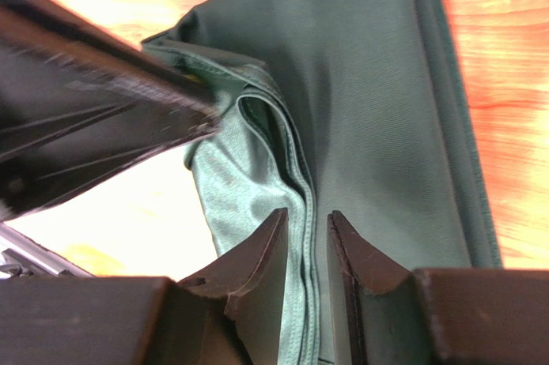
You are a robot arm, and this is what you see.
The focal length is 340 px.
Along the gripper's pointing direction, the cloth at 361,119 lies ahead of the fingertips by 3.7 cm.
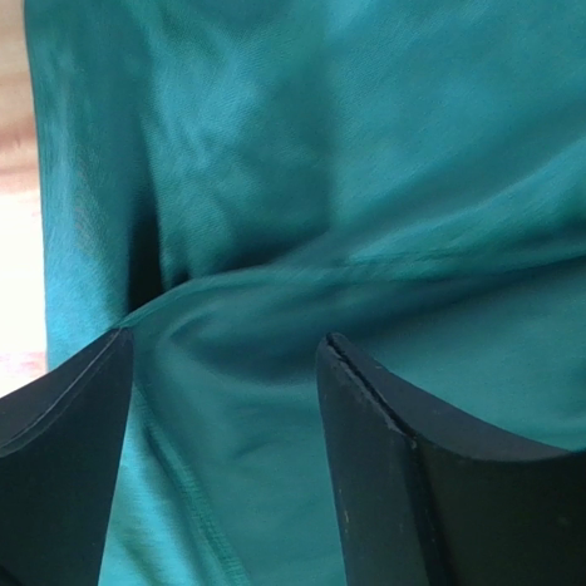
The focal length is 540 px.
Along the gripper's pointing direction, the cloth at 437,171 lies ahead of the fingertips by 7.5 cm.
